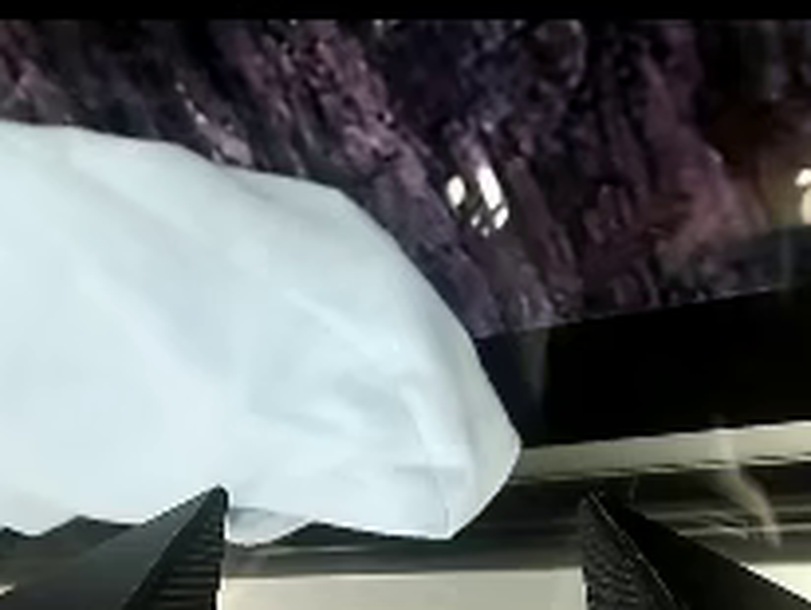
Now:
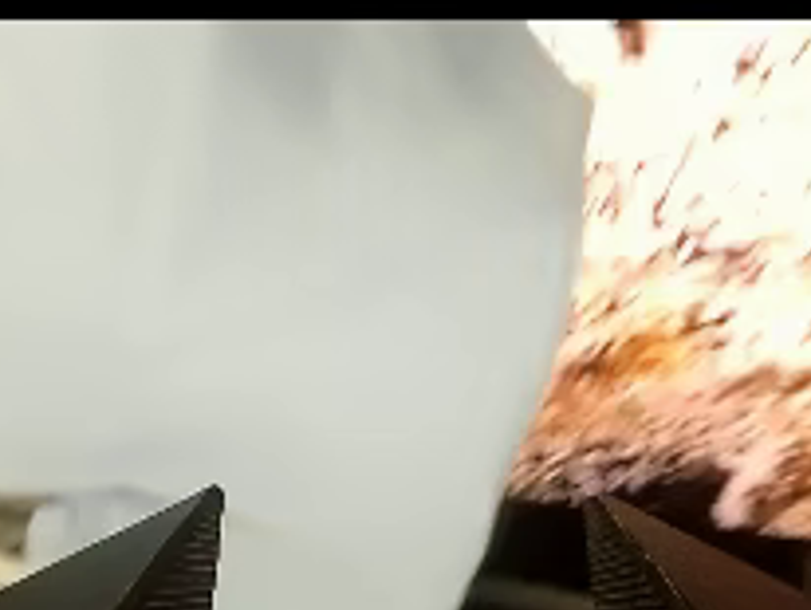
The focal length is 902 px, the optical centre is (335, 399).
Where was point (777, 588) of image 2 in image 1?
on the gripper
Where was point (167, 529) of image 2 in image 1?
on the gripper
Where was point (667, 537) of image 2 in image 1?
on the gripper
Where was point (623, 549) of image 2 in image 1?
on the gripper
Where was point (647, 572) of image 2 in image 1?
on the gripper
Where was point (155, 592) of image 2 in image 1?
on the gripper
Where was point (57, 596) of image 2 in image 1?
on the gripper
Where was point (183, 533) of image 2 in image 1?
on the gripper
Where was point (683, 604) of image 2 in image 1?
on the gripper
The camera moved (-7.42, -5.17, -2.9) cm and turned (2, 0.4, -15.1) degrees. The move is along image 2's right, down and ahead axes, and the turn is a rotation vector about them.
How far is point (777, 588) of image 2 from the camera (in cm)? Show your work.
In image 1: it moves with the camera, so can't triangulate
Estimated depth ≈ 13.2 cm
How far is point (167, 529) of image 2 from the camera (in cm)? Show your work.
In image 1: it moves with the camera, so can't triangulate
Estimated depth ≈ 15.3 cm
